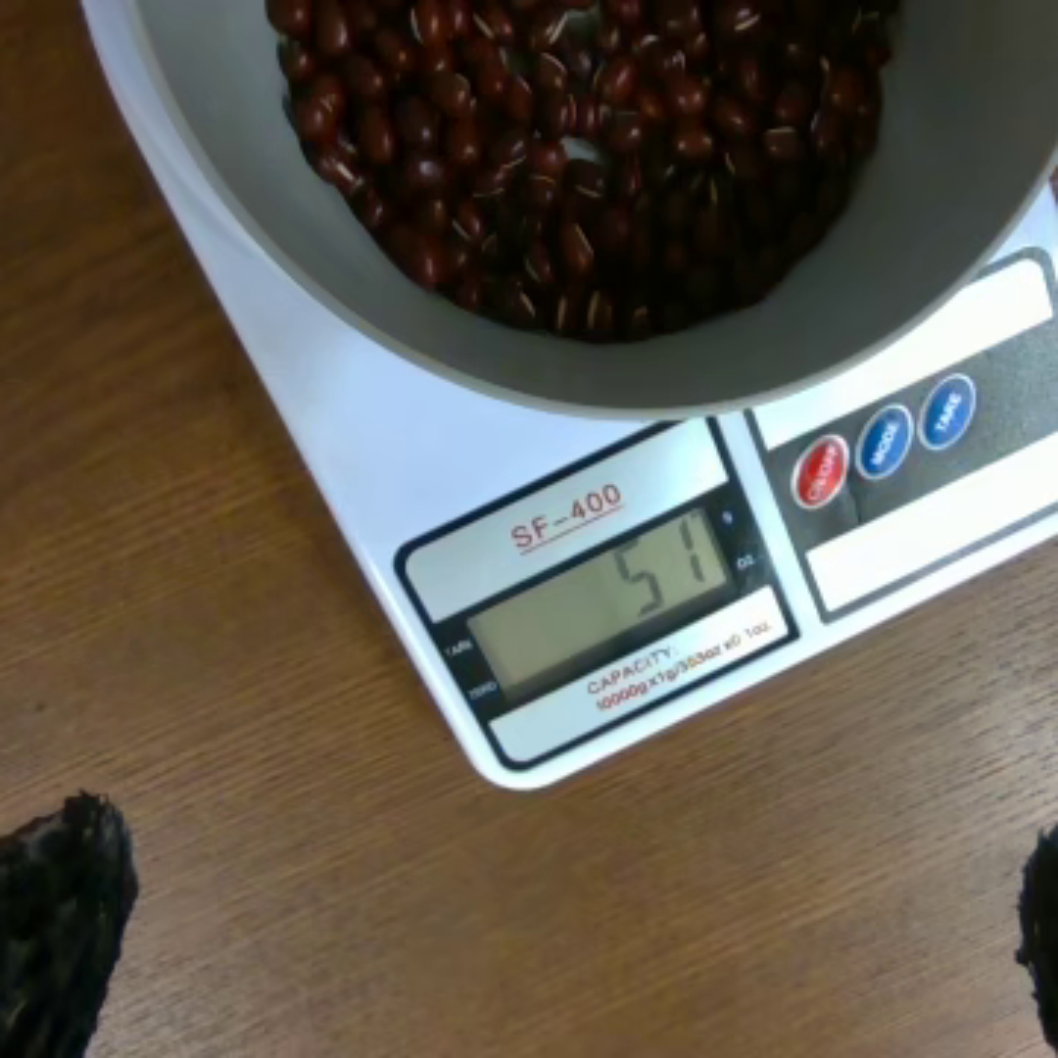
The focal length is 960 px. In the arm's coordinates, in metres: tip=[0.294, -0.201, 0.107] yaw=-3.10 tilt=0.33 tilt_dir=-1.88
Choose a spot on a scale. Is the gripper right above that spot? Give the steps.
Scale: pixel (615, 562)
Where the gripper would land: (532, 628)
Error right in the picture: about 0.017 m
Error up in the picture: about 0.013 m
Picture right, in the arm's axes = (cos(yaw), sin(yaw)) = (cos(-3.10), sin(-3.10)) = (-0.999, -0.042)
Picture up, in the arm's axes = (-sin(yaw), cos(yaw)) = (0.042, -0.999)
Move = error right * picture right + error up * picture up = 0.017 * (-0.999, -0.042) + 0.013 * (0.042, -0.999) = (-0.016, -0.014) m
New position = tip + move = (0.294, -0.201) + (-0.016, -0.014) = (0.278, -0.215) m
Length of the move = sqrt((-0.016)^2 + (-0.014)^2) = 0.021 m
Lined up (within 0.02 m)? 0.021 >= 0.02, so no
